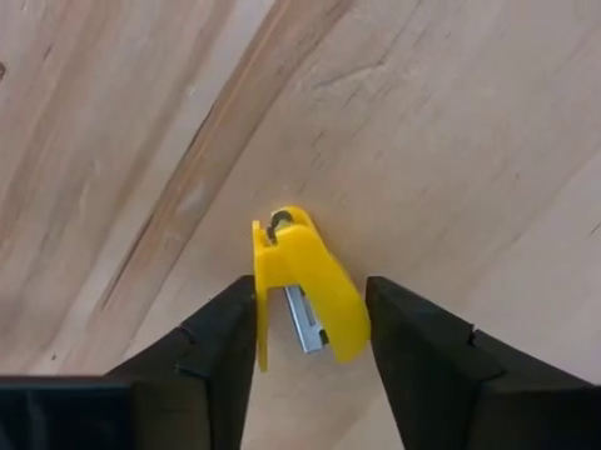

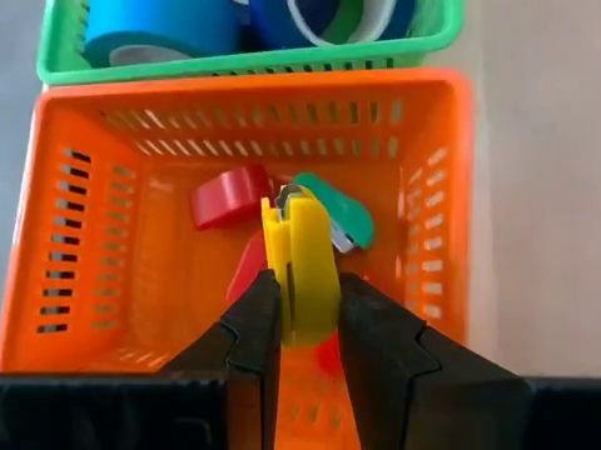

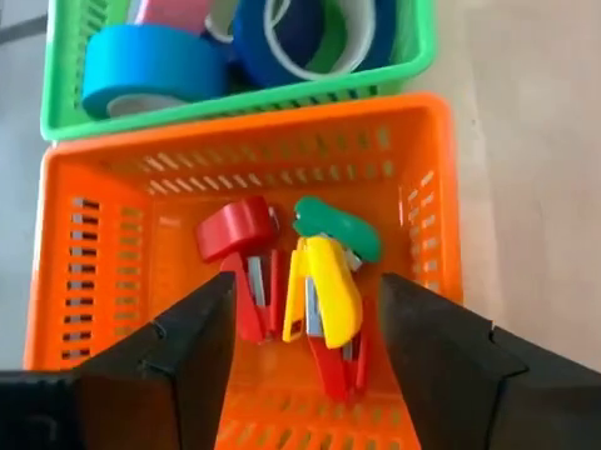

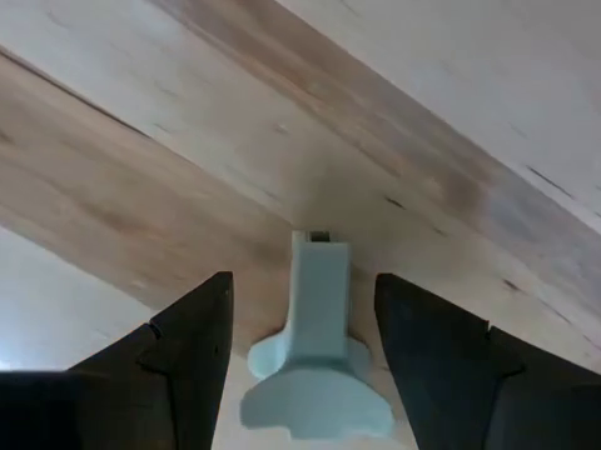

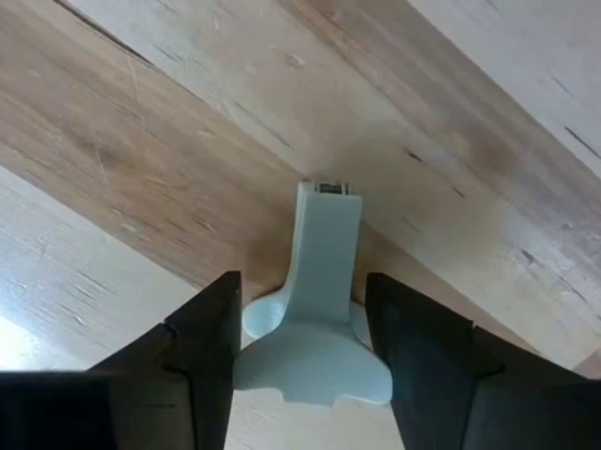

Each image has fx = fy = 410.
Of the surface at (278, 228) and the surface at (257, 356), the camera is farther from the surface at (278, 228).
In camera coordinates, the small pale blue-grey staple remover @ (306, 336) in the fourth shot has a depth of ten centimetres.
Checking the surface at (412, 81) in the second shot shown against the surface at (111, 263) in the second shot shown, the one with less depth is the surface at (412, 81) in the second shot shown.
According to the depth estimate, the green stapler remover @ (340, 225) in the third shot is sixteen centimetres from the camera.
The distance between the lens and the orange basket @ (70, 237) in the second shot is sixteen centimetres.
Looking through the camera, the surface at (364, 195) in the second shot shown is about seventeen centimetres away.
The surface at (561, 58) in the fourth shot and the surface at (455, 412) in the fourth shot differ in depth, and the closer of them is the surface at (455, 412) in the fourth shot.
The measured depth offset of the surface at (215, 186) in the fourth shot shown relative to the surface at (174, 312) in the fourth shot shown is three centimetres.
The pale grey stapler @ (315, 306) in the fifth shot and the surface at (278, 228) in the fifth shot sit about three centimetres from each other.
